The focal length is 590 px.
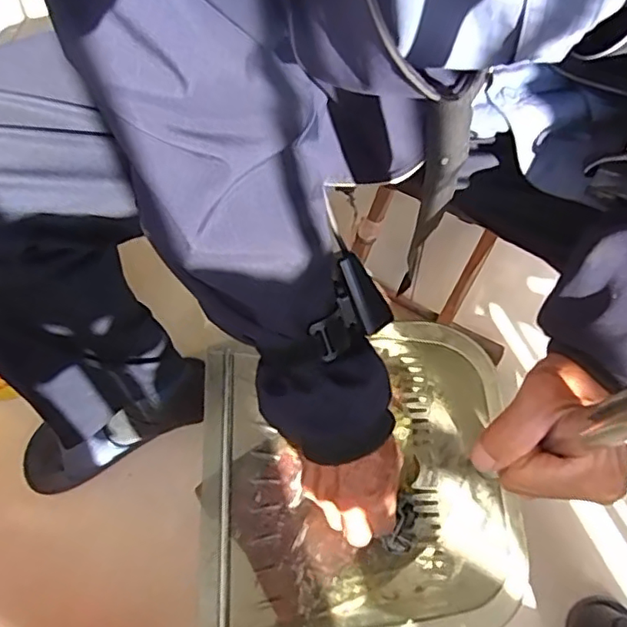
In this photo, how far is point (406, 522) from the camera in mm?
523

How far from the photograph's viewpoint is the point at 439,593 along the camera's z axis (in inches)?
21.04

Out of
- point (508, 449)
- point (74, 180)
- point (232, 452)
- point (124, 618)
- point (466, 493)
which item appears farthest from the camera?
point (124, 618)

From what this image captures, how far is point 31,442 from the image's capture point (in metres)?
0.74

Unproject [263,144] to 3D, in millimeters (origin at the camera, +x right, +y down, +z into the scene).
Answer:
(-30, -98, 337)

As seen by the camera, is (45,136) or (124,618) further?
(124,618)

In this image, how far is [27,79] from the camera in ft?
1.20

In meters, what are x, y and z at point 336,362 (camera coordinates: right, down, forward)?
(0.016, 0.036, 0.450)

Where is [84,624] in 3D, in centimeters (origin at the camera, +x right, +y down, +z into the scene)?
(-26.2, 35.4, 68.3)

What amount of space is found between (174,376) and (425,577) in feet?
1.08

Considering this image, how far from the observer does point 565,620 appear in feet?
2.28

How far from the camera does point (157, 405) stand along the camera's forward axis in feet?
2.18

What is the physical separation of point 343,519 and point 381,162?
0.29 meters

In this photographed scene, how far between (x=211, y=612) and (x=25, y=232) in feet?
1.18

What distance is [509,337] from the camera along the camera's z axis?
2.681 ft

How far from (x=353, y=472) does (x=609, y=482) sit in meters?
0.20

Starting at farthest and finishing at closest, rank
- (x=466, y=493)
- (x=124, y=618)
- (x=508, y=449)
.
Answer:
1. (x=124, y=618)
2. (x=466, y=493)
3. (x=508, y=449)

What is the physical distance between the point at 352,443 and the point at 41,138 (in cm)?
32.5

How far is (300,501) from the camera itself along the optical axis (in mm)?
564

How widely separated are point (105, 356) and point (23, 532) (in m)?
0.32

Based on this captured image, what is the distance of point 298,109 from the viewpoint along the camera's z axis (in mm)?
340

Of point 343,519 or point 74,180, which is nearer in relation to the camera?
point 74,180

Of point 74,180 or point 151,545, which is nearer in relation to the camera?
point 74,180
